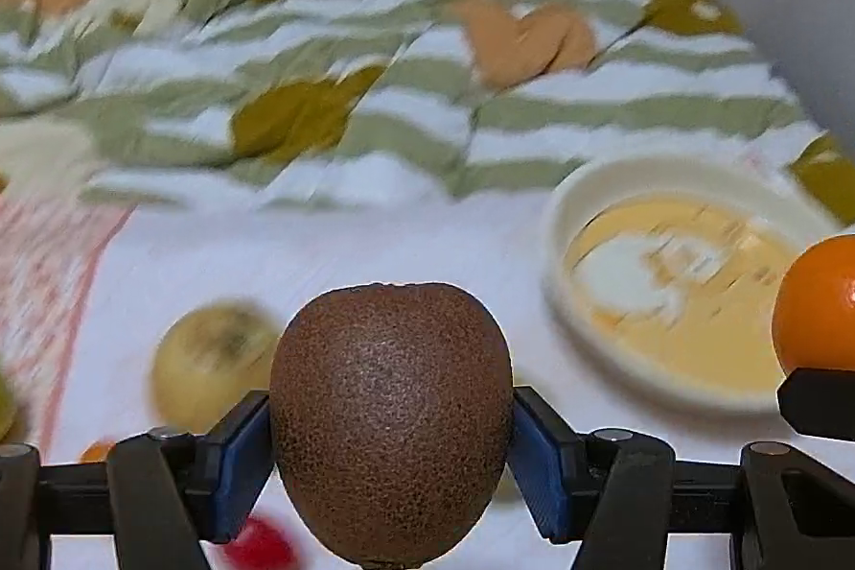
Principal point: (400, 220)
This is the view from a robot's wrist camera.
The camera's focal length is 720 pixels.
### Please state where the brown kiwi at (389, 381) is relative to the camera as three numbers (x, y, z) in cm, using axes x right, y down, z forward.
(0.0, 2.5, 12.9)

